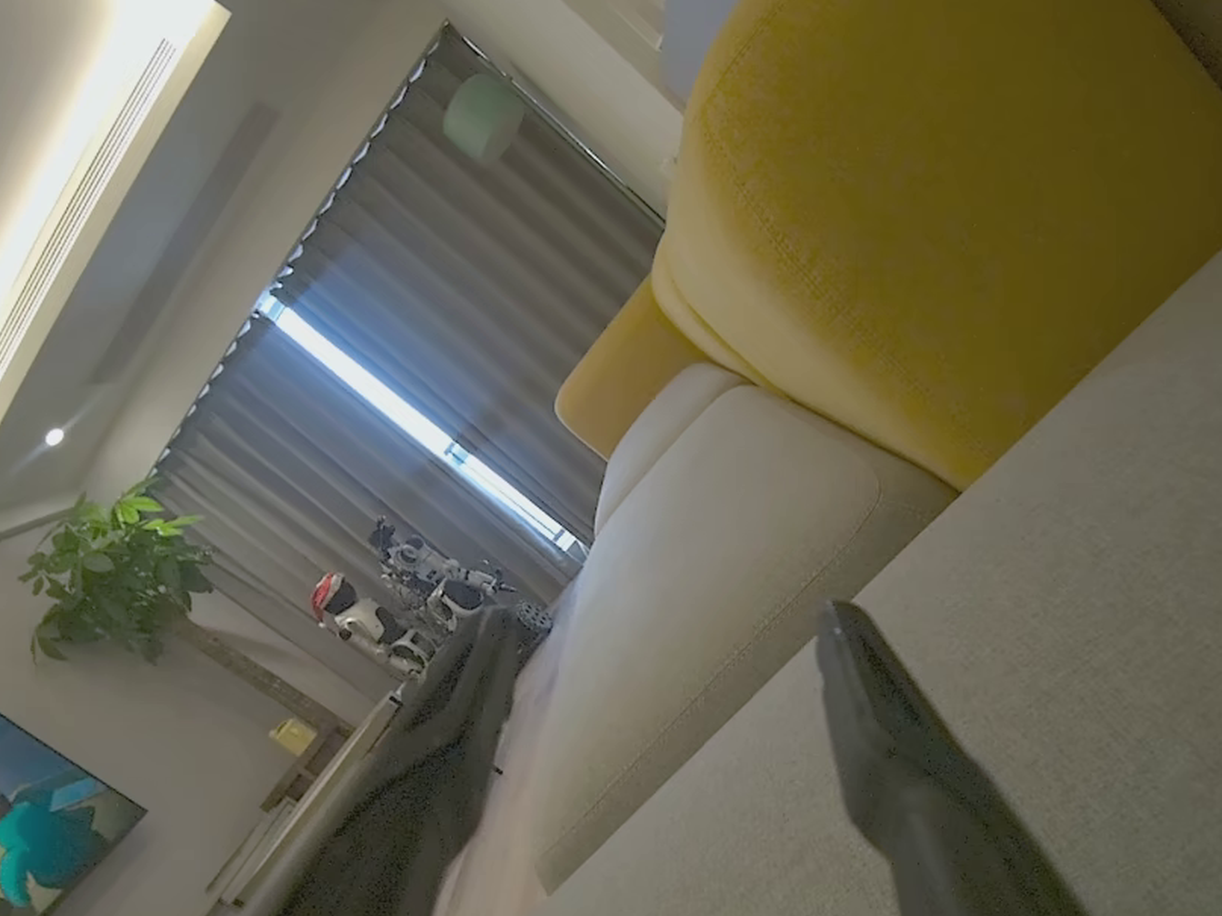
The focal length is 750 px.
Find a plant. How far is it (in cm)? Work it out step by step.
Position in the image: (120, 563)
Endpoints: (103, 508), (129, 649)
Apparent size = √((129 − 103)² + (649 − 508)²) = 143 px
Actual size ≈ 63.3 cm
Depth = focal length × actual size / apparent size = 750 × 63.3 / 143 = 332.0 cm
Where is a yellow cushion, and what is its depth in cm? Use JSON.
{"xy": [975, 165], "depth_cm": 49.8}
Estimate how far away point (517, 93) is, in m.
3.02
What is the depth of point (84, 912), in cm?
238.3
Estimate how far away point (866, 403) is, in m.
0.64
